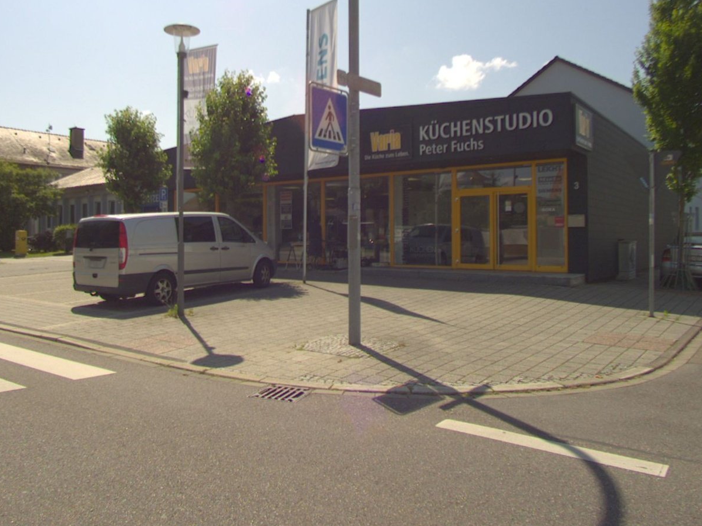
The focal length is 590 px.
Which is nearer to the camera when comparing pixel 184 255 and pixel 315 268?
pixel 184 255

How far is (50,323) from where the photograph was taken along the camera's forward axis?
9.70 meters

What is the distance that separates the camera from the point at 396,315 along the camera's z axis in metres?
10.8

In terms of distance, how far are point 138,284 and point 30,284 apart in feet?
24.7

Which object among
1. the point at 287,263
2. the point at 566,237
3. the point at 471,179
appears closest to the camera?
the point at 566,237

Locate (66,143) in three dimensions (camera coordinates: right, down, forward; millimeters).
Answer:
(-28562, -11615, 55124)

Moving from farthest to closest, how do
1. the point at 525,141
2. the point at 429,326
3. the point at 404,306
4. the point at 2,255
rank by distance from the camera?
the point at 2,255 → the point at 525,141 → the point at 404,306 → the point at 429,326

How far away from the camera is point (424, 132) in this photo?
51.2 feet

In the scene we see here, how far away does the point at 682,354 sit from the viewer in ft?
27.0

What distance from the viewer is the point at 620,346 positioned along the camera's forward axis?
8631 millimetres

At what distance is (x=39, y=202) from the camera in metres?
31.6

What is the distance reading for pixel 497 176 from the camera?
60.5 feet

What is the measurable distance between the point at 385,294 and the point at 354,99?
6.88 meters

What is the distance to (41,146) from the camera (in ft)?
170

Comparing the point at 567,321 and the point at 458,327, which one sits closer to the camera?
the point at 458,327

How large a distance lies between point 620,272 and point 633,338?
9724 millimetres

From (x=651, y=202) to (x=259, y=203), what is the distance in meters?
16.0

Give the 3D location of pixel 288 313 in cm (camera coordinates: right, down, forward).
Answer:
(-118, 91, 1094)

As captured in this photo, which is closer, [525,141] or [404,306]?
[404,306]

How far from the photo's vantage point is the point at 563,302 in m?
12.5

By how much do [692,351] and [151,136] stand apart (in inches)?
633

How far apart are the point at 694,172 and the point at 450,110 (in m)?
26.2

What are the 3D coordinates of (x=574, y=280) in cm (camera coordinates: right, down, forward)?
(505, 36, 1431)
